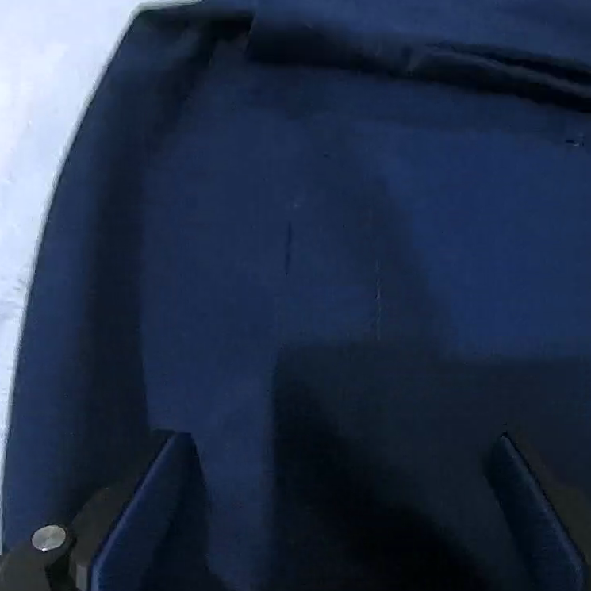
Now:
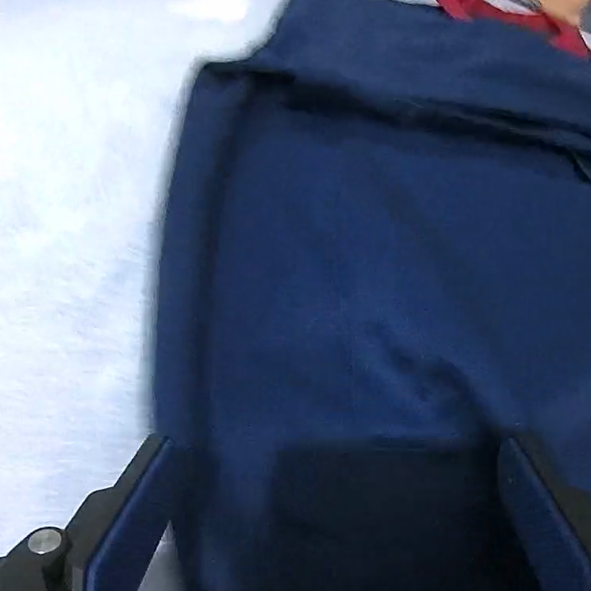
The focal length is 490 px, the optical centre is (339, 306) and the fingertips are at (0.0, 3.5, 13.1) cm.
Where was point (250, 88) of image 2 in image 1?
[203, 39]
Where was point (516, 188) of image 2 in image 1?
[563, 163]
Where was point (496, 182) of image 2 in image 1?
[537, 153]
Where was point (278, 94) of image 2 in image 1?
[241, 44]
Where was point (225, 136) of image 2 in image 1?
[157, 99]
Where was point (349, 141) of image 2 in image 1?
[334, 101]
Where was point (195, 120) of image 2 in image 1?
[115, 81]
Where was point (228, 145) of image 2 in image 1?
[160, 110]
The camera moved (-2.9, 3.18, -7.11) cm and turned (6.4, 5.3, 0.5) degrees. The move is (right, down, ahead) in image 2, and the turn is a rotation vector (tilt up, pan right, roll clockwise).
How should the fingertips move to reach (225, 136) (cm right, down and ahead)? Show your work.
In image 1: (157, 99)
Lens distortion: too large to triangulate
Estimated depth ≈ 23.4 cm
Right of the camera ≈ -5.8 cm
Down from the camera ≈ -8.7 cm
From the fingertips = (right, down, depth) − fingertips = (-5.8, -8.7, 23.4) − (0.0, 3.5, 13.1) = (-5.8, -12.2, 10.3) cm
Is that point where the fingertips would close? no
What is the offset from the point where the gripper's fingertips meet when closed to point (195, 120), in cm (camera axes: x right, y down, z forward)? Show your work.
In image 1: (115, 81)
Lens distortion: too large to triangulate
Estimated depth ≈ 23.7 cm
Right of the camera ≈ -7.6 cm
Down from the camera ≈ -9.8 cm
From the fingertips = (right, down, depth) − fingertips = (-7.6, -9.8, 23.7) − (0.0, 3.5, 13.1) = (-7.6, -13.3, 10.6) cm
Is that point where the fingertips would close? no
